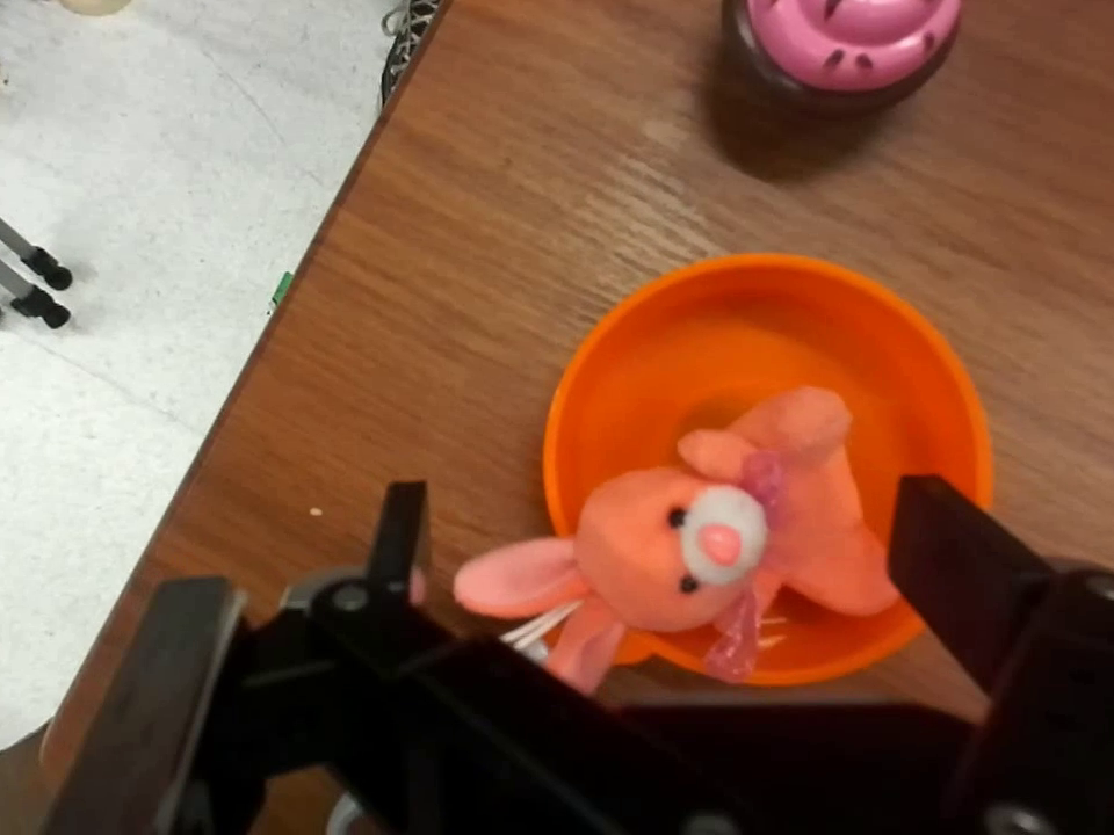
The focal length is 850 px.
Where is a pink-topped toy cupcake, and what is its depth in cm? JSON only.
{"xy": [853, 46], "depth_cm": 17.3}
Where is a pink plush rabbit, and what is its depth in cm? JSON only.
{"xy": [644, 545], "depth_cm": 16.5}
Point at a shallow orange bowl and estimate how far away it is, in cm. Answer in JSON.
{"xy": [754, 296], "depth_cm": 19.1}
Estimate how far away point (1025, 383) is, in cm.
20.3
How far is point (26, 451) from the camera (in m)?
1.009
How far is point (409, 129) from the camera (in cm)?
22.2
